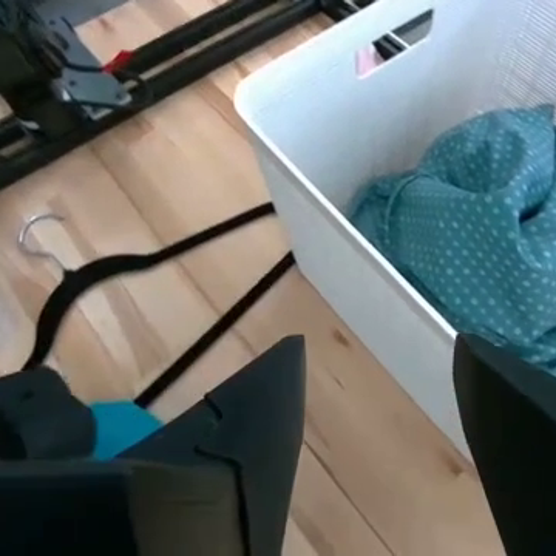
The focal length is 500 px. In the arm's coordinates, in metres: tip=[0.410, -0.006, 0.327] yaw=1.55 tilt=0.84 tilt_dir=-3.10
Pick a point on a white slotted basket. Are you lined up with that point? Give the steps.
White slotted basket: pixel (315, 155)
Where the gripper would land, going straight down: (385, 486)
Error right in the picture ~ -0.048 m
Error up in the picture ~ 0.238 m
Picture right, in the arm's axes = (cos(yaw), sin(yaw)) = (cos(1.55), sin(1.55)) = (0.021, 1.000)
Picture up, in the arm's axes = (-sin(yaw), cos(yaw)) = (-1.000, 0.021)
Move = error right * picture right + error up * picture up = -0.048 * (0.021, 1.000) + 0.238 * (-1.000, 0.021) = (-0.239, -0.043) m
New position = tip + move = (0.410, -0.006) + (-0.239, -0.043) = (0.171, -0.049) m
Distance to move = sqrt((-0.239)**2 + (-0.043)**2) = 0.243 m
Lined up (within 0.02 m)? 0.243 >= 0.02, so no
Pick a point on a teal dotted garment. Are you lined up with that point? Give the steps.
Teal dotted garment: pixel (549, 232)
Where the gripper would land, going straight down: (385, 486)
Error right in the picture ~ 0.096 m
Error up in the picture ~ 0.117 m
Picture right, in the arm's axes = (cos(yaw), sin(yaw)) = (cos(1.55), sin(1.55)) = (0.021, 1.000)
Picture up, in the arm's axes = (-sin(yaw), cos(yaw)) = (-1.000, 0.021)
Move = error right * picture right + error up * picture up = 0.096 * (0.021, 1.000) + 0.117 * (-1.000, 0.021) = (-0.115, 0.098) m
New position = tip + move = (0.410, -0.006) + (-0.115, 0.098) = (0.295, 0.092) m
Distance to move = sqrt((-0.115)**2 + 0.098**2) = 0.151 m
Lined up (within 0.02 m)? 0.151 >= 0.02, so no
